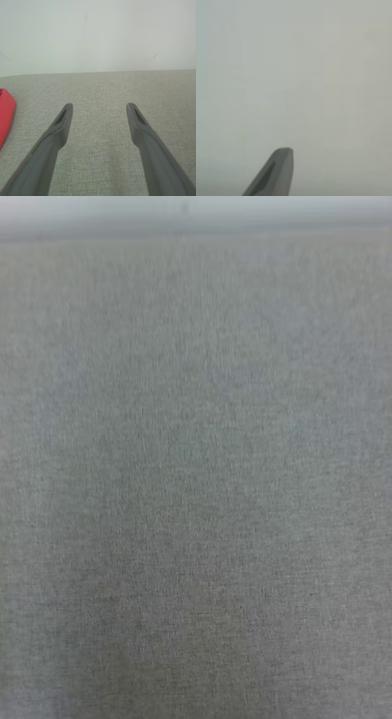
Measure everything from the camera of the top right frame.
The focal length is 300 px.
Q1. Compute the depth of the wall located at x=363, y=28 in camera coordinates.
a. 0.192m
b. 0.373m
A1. b

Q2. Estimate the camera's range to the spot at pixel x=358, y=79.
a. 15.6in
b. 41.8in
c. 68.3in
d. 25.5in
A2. a

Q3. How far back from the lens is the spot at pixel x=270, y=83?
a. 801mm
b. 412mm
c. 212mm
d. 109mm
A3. b

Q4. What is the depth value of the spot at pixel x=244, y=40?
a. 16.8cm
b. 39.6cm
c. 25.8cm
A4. b

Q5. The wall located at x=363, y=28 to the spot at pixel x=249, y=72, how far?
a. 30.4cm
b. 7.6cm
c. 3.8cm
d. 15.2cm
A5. d

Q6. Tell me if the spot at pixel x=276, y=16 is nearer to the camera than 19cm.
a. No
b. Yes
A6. a

